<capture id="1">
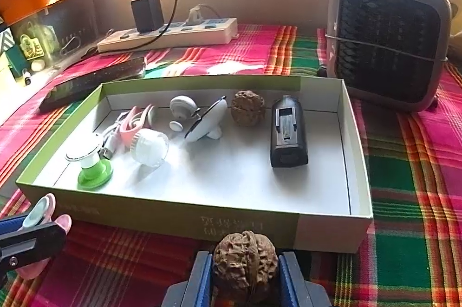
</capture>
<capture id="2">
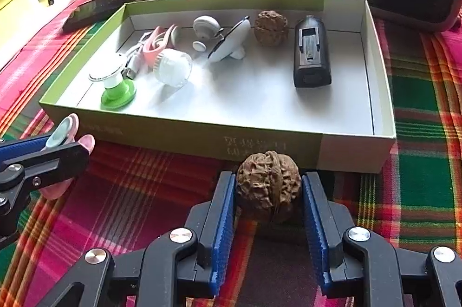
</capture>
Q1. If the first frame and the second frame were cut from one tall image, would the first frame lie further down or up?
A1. Up

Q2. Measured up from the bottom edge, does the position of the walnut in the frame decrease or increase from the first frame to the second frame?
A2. Increase

